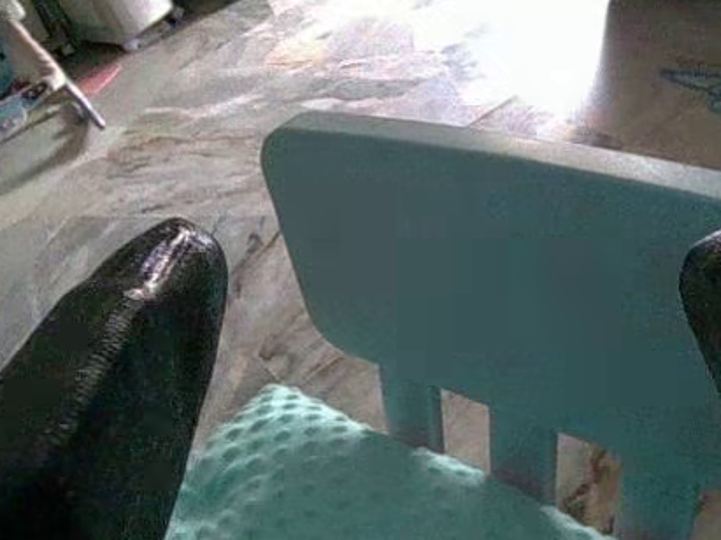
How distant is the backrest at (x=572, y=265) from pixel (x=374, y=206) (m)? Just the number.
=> 0.128
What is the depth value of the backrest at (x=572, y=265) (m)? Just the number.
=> 0.376
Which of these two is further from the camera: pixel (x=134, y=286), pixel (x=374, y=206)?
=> pixel (x=374, y=206)
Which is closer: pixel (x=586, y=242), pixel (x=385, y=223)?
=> pixel (x=586, y=242)
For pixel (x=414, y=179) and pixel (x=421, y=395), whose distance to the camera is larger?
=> pixel (x=421, y=395)
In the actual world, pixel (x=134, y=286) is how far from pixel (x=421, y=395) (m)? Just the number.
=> 0.463
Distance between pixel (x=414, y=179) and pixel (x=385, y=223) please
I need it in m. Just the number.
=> 0.044
